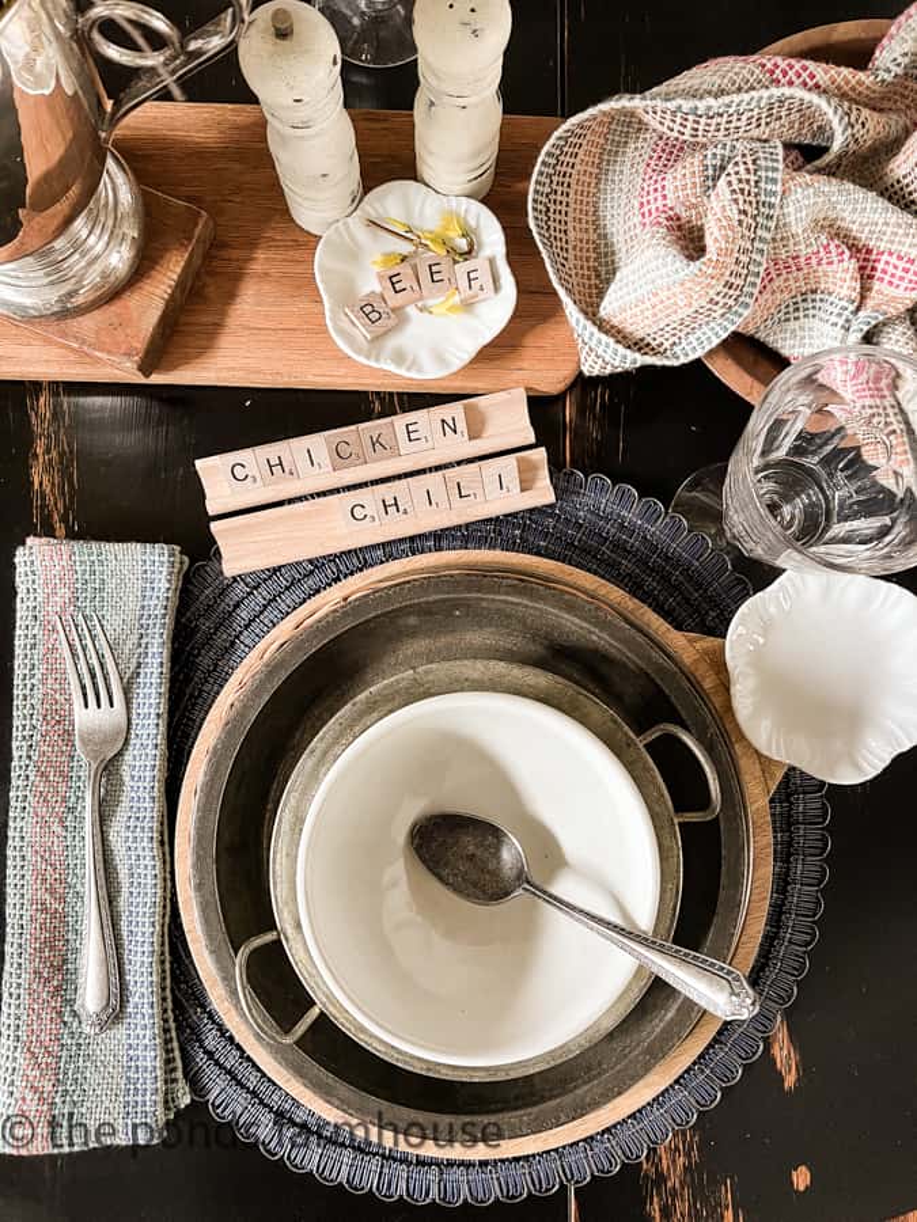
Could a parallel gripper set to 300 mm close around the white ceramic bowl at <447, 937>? yep
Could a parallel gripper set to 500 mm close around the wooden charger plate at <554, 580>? yep
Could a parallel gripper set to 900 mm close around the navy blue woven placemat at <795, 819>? yep
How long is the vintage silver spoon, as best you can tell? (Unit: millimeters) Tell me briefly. Around 183 mm long.
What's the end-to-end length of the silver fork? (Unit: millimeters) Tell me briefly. About 206 mm.
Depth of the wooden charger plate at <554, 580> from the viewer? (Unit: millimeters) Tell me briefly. About 740 mm from the camera.
